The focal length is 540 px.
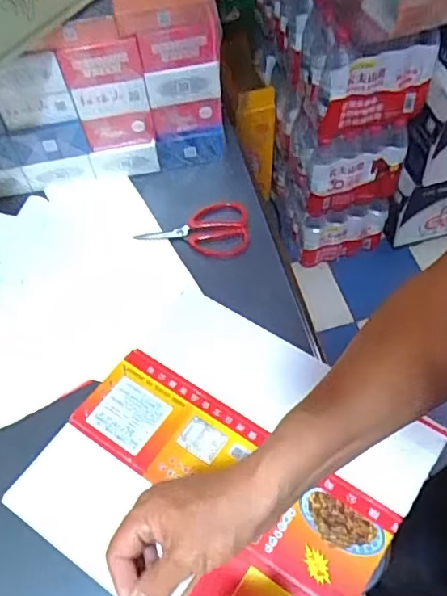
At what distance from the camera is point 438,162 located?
1.31m

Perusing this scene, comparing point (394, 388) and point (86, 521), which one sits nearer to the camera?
point (394, 388)

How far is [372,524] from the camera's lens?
49.4 cm

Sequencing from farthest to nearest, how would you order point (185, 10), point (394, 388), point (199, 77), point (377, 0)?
point (377, 0)
point (199, 77)
point (185, 10)
point (394, 388)

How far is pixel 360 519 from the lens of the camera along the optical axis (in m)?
0.50

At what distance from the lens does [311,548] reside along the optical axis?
482mm

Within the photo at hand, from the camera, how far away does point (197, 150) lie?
0.77m

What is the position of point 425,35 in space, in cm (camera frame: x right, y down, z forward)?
(39.4, -50.4, 111.0)

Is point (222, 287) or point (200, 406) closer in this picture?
point (200, 406)

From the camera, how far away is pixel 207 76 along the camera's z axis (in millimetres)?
700

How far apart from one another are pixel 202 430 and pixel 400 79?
947 millimetres

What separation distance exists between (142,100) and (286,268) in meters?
0.28

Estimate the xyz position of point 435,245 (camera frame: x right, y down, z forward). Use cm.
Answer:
(61.3, -14.7, 157.8)

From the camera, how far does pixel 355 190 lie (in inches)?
54.16

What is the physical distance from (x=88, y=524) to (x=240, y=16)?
132.7cm

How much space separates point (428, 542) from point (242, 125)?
46.93 inches

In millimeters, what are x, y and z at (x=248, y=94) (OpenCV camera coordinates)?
(66, -522, 1471)

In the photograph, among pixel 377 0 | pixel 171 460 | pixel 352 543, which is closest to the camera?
pixel 352 543

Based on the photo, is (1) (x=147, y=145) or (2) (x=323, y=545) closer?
(2) (x=323, y=545)

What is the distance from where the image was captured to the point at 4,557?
1.632 feet

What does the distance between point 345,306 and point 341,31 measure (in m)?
0.73

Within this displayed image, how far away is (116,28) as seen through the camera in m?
0.63

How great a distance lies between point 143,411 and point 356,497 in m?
0.24
